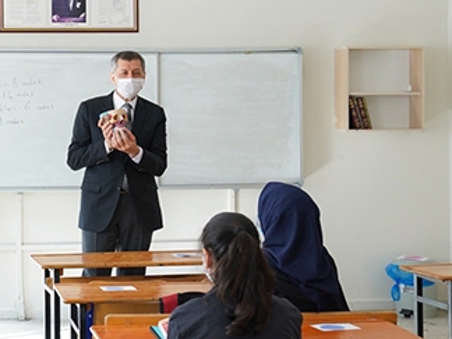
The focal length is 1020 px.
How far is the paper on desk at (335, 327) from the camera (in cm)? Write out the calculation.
Endpoints: (312, 327), (359, 327)
True size ≈ 15.1 cm
Apparent size = 359 - 312 = 47 px
Distance from the camera = focal length × true size / apparent size = 1020 × 15.1 / 47 = 327.7 cm
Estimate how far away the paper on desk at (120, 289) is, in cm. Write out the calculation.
Endpoints: (99, 288), (136, 288)
True size ≈ 15.3 cm
Apparent size = 136 - 99 = 37 px
Distance from the camera = focal length × true size / apparent size = 1020 × 15.3 / 37 = 421.8 cm
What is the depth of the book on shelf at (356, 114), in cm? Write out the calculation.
Endpoints: (354, 96), (355, 129)
True size ≈ 25.4 cm
Apparent size = √((355 - 354)² + (129 - 96)²) = 33 px
Distance from the camera = focal length × true size / apparent size = 1020 × 25.4 / 33 = 785.1 cm
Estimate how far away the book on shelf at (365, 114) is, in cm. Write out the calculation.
Endpoints: (361, 97), (369, 129)
True size ≈ 25.4 cm
Apparent size = √((369 - 361)² + (129 - 97)²) = 33 px
Distance from the camera = focal length × true size / apparent size = 1020 × 25.4 / 33 = 785.1 cm
